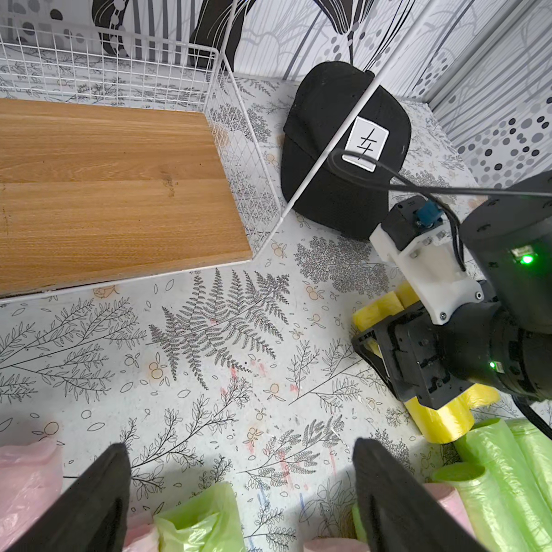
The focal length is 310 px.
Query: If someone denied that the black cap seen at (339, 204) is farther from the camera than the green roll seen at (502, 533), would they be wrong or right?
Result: wrong
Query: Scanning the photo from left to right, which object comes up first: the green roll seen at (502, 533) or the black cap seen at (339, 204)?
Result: the black cap
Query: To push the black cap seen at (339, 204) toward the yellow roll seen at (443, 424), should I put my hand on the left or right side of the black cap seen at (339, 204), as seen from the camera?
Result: left
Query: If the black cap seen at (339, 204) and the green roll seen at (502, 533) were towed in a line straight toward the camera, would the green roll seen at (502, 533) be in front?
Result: yes
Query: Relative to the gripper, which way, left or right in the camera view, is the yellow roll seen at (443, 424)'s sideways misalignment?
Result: right
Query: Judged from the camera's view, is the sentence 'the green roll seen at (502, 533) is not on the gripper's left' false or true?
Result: true
